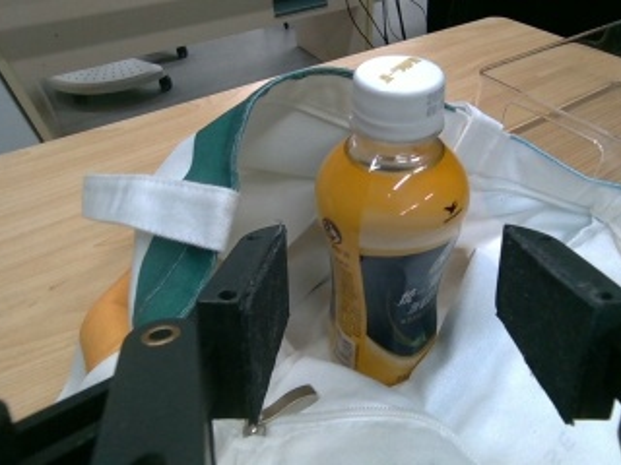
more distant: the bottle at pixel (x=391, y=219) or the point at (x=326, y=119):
The point at (x=326, y=119).
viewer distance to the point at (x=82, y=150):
42.4 centimeters.
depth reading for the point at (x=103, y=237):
33.2 centimeters.
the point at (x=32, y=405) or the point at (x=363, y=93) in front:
The point at (x=363, y=93).
